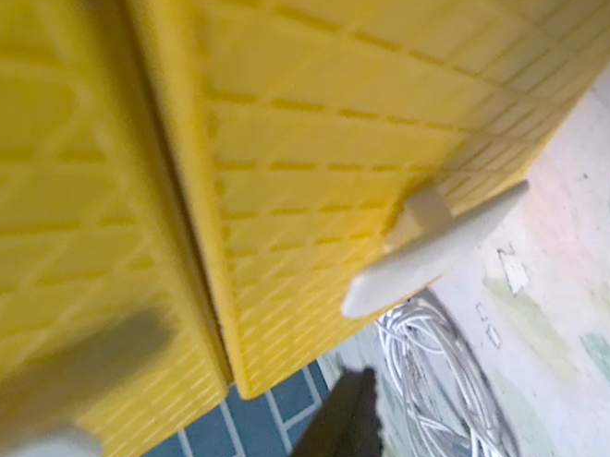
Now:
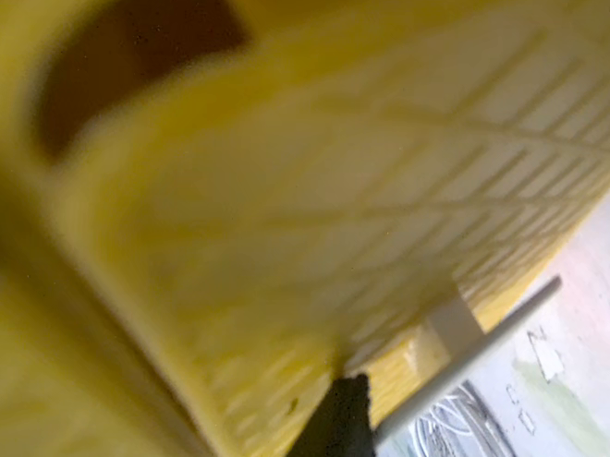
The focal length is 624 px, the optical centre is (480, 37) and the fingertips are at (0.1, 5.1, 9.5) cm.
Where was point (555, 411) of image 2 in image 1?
[519, 322]
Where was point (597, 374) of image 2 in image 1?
[558, 283]
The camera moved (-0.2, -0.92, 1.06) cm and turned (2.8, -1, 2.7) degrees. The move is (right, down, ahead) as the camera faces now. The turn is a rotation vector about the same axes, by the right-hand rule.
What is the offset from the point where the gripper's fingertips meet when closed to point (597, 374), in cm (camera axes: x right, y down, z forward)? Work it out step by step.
In image 1: (558, 283)
Lens distortion: small
Without the rotation = (558, 283) rotated by (-2.8, 1, -2.7) degrees = (583, 315)
Shift in y = 315 - 374 = -59 px
Pixels from centre = 315 - 37 = 278 px
Depth = (focal length * move down - pixels from centre * move ahead) / shift = (624 * (-0.92) - 278 * 1.06) / (-59) = (-574.08 - 294.68) / (-59) = -868.76 / (-59) = 14.7 cm
Right of the camera: about 2.8 cm
Down from the camera: about 7.4 cm
Offset = (right, down, depth) - fingertips = (2.8, 7.4, 14.7) - (0.1, 5.1, 9.5) = (2.7, 2.3, 5.2) cm
Is that point where the fingertips would close? no
